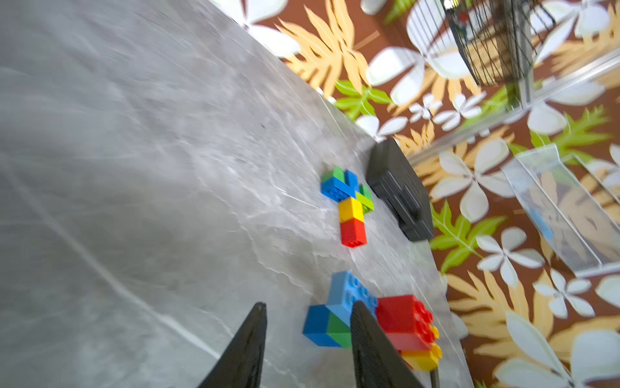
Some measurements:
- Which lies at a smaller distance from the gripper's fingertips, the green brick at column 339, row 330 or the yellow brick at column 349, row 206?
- the green brick
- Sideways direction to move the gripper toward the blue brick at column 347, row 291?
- right
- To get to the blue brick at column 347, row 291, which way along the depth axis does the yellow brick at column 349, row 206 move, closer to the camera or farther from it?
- closer
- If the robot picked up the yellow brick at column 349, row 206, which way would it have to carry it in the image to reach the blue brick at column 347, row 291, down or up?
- down
